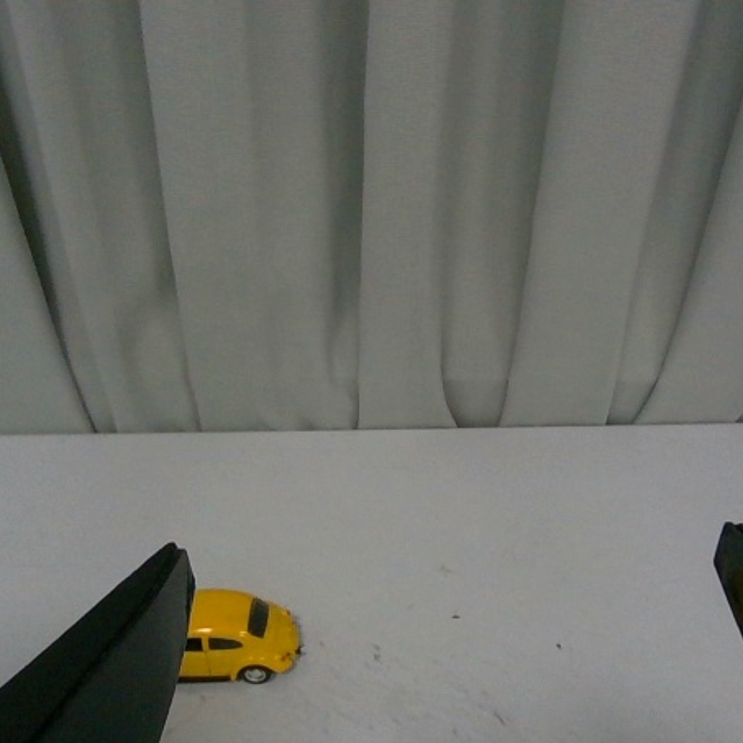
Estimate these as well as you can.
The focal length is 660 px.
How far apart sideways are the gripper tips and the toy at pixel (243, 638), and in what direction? left by 7.4 cm
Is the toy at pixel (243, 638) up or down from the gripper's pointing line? down
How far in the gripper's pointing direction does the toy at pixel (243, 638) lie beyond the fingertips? around 15.1 cm
